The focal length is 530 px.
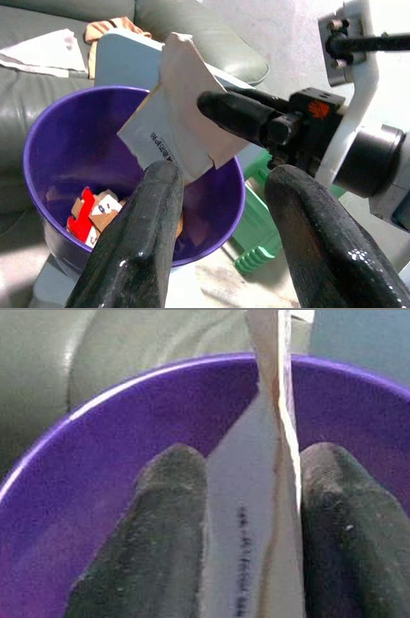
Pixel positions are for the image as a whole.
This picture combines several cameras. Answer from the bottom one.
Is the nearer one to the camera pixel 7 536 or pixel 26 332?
pixel 7 536

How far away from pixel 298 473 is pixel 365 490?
1.6cm

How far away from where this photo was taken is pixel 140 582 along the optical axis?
0.062m

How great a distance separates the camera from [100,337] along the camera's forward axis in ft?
1.913

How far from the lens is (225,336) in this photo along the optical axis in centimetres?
56.8

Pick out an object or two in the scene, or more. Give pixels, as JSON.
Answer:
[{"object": "packet", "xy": [255, 524]}]

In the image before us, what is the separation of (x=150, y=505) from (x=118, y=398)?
0.818 ft

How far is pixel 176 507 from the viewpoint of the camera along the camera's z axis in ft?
0.240

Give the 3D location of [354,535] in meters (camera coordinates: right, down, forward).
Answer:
(0.019, 0.009, 0.068)

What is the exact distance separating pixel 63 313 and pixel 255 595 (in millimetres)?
567

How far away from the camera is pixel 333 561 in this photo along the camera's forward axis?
2.81 inches

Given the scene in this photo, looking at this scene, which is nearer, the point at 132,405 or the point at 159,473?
the point at 159,473

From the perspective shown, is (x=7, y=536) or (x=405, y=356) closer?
(x=7, y=536)

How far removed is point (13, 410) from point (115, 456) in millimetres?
316

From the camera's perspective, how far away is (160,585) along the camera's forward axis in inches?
2.45

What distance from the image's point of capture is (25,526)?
0.971 feet

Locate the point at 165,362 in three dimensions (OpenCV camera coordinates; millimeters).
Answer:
(-42, -108, 552)

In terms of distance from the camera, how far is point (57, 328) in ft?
1.960
